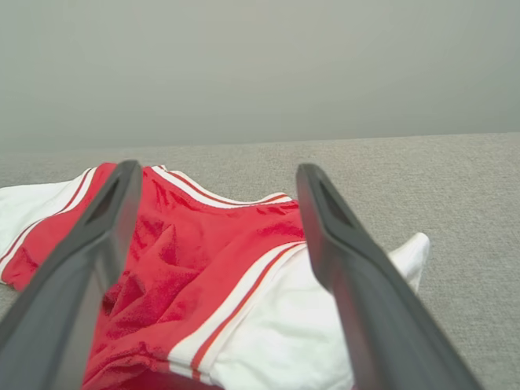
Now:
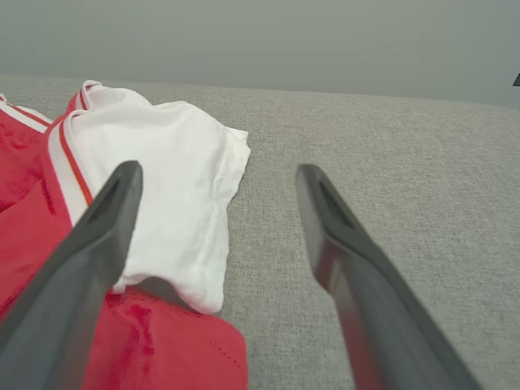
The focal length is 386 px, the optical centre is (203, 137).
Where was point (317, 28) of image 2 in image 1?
[387, 83]
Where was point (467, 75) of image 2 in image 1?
out of view
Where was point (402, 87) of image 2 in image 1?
[472, 125]
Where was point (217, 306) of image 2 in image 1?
hidden
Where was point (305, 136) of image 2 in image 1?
[402, 169]
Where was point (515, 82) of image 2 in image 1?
out of view
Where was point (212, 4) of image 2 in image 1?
[294, 74]
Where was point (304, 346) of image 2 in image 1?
[437, 297]
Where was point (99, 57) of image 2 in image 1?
[202, 126]
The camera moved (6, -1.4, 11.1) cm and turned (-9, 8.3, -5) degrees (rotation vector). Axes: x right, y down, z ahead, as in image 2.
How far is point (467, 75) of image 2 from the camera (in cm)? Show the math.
Match in image 1: out of view, so can't triangulate
Estimated depth ~ 54.2 cm
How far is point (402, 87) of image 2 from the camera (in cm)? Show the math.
Match in image 1: (472, 125)
Lens distortion: small
Corrected for the turn = (472, 125) rotated by (9, -8.3, 5) degrees = (401, 87)
Shift in x = 401 - 402 = -1 px, too small to triangulate
Estimated depth ~ 56.4 cm
